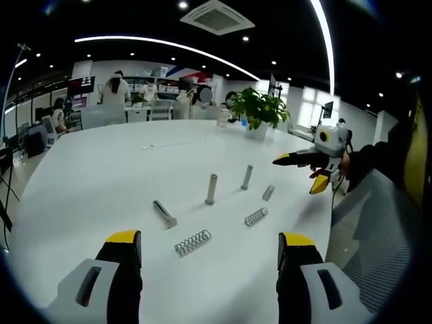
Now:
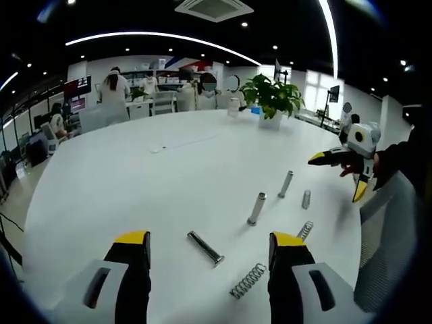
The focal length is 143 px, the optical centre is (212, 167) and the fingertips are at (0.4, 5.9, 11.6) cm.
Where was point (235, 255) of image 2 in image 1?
[187, 222]
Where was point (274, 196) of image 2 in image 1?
[237, 187]
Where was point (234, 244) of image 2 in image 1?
[190, 215]
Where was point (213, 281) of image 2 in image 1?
[164, 239]
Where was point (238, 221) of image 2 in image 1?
[199, 201]
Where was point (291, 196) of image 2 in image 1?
[254, 189]
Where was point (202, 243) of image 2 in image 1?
[162, 209]
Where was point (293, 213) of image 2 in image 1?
[252, 202]
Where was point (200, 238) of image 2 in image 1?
[162, 205]
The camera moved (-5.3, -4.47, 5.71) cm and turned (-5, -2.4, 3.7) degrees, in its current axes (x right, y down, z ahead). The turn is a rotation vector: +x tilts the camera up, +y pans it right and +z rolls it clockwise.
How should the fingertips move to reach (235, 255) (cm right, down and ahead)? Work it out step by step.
Same point in image 1: (187, 222)
Lens distortion: too large to triangulate
Estimated depth: about 16.0 cm
Right of the camera: about 2.9 cm
Down from the camera: about 11.4 cm
From the fingertips = (right, down, depth) - fingertips = (2.9, 11.4, 16.0) - (0.4, 5.9, 11.6) = (2.5, 5.5, 4.4) cm
Is that point where the fingertips would close? no
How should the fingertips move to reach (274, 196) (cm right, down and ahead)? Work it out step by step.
Same point in image 1: (237, 187)
Lens distortion: too large to triangulate
Estimated depth: about 26.9 cm
Right of the camera: about 12.6 cm
Down from the camera: about 5.8 cm
From the fingertips = (right, down, depth) - fingertips = (12.6, 5.8, 26.9) - (0.4, 5.9, 11.6) = (12.2, -0.1, 15.3) cm
Is that point where the fingertips would close? no
